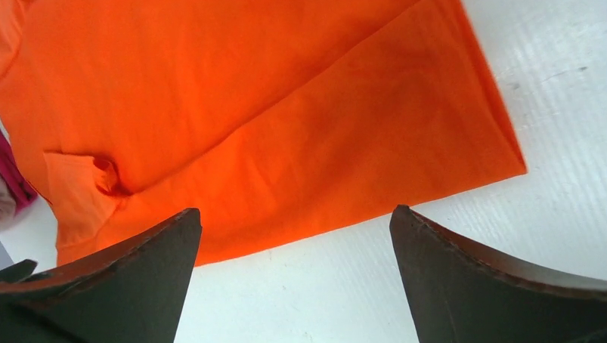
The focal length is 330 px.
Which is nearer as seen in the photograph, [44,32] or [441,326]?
[441,326]

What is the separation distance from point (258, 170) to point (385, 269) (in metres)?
0.136

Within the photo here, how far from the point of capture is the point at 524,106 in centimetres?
19.4

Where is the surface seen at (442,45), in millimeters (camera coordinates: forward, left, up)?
(201, -85, 78)

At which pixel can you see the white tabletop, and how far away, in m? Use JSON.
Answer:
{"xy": [552, 80], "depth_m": 0.185}

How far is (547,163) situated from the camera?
0.197 metres

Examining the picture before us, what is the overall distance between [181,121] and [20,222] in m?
0.465

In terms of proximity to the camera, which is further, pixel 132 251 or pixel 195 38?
pixel 195 38

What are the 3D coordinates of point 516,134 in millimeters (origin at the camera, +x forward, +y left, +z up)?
(199, -129, 22)

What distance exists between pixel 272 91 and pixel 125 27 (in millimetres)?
170

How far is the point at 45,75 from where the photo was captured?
1.276 feet

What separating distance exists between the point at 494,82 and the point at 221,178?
0.232 m

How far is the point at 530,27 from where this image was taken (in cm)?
18.2

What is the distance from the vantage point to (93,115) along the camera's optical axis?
370 mm

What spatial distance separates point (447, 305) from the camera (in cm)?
9.4

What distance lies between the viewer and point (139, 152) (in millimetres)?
352

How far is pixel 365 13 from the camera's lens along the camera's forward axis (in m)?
0.214

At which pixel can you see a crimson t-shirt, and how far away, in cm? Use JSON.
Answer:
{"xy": [4, 159], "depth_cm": 47.9}

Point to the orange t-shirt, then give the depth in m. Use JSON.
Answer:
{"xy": [264, 118], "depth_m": 0.271}

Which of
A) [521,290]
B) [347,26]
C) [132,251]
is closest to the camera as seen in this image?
[521,290]
